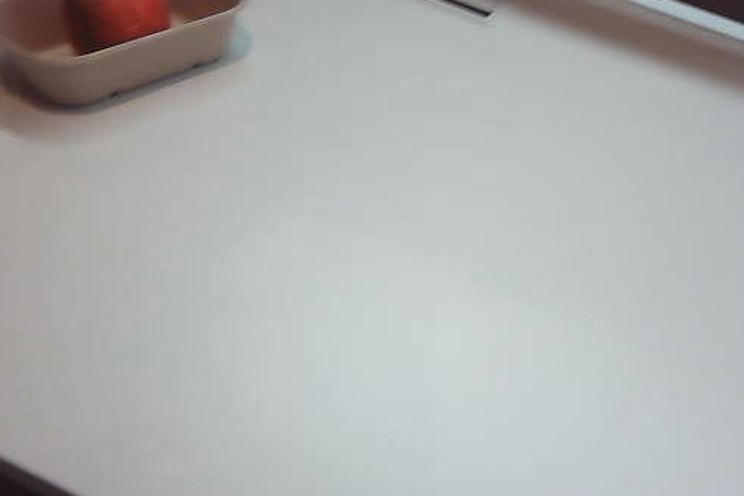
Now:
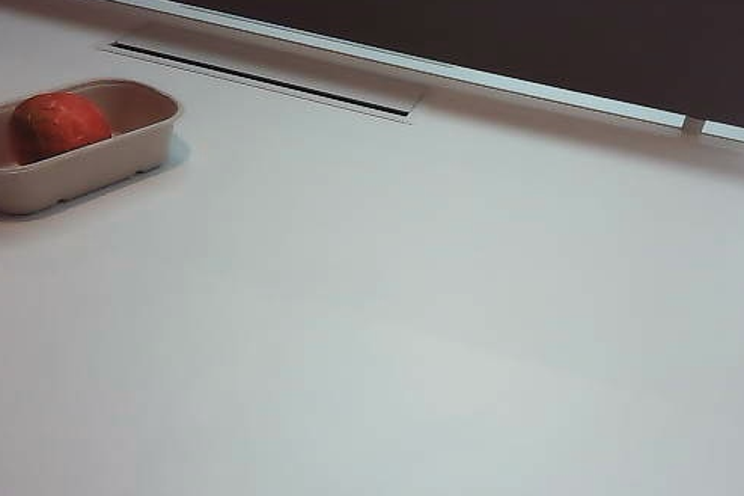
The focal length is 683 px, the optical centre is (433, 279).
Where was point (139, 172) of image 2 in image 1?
[198, 65]
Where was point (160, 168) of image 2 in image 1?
[220, 61]
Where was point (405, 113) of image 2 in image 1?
[488, 14]
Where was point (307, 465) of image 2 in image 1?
[358, 425]
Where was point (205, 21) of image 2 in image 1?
out of view
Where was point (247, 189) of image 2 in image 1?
[310, 95]
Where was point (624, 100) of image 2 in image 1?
[733, 19]
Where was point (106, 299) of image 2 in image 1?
[159, 214]
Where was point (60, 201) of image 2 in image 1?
[114, 93]
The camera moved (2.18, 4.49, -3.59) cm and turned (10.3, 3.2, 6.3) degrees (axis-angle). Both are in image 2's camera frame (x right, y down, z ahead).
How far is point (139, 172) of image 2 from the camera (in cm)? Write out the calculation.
Match in image 1: (198, 65)
Lens distortion: small
Without the rotation = (198, 65) rotated by (-10.3, -3.2, -6.3) degrees = (148, 219)
Parallax in y = 219 - 172 = 47 px
Pixels from centre = 219 - 279 = -60 px
Depth = (focal length * move down - pixels from centre * move ahead) / parallax = (683 * 4.49 - (-60) * (-3.59)) / 47 = (3066.67 - 215.4) / 47 = 2851.27 / 47 = 60.7 cm
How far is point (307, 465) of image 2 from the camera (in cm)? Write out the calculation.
Match in image 1: (358, 425)
Lens distortion: small
Without the rotation = (358, 425) rotated by (-10.3, -3.2, -6.3) degrees = (338, 572)
Parallax in y = 572 - 465 = 107 px
Pixels from centre = 572 - 279 = 293 px
Depth = (focal length * move down - pixels from centre * move ahead) / parallax = (683 * 4.49 - 293 * (-3.59)) / 107 = (3066.67 - (-1051.87)) / 107 = 4118.54 / 107 = 38.5 cm
